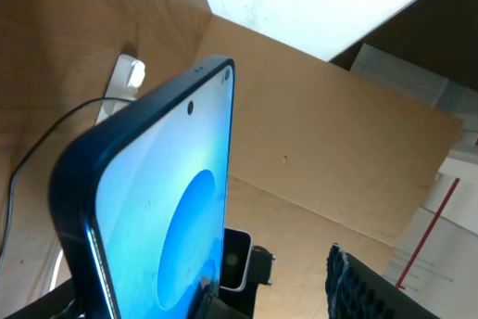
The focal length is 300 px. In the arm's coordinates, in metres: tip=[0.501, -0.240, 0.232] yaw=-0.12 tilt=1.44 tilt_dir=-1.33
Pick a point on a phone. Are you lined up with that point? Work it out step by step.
Phone: pixel (138, 182)
Going straight down, the gripper lands at: (182, 248)
Offset right in the picture: about 0.024 m (measured in the arm's xy plane; from this camera angle, the point appears left of the landing spot)
Offset up in the picture: about 0.034 m
Picture right, in the arm's axes = (cos(yaw), sin(yaw)) = (cos(-0.12), sin(-0.12)) = (0.993, -0.120)
Picture up, in the arm's axes = (-sin(yaw), cos(yaw)) = (0.120, 0.993)
Move = offset right * picture right + offset up * picture up = 0.024 * (0.993, -0.120) + 0.034 * (0.120, 0.993) = (0.028, 0.031) m
New position = tip + move = (0.501, -0.240) + (0.028, 0.031) = (0.529, -0.209) m
Distance to move = sqrt(0.028^2 + 0.031^2) = 0.042 m
Lined up (within 0.02 m)? 0.042 >= 0.02, so no
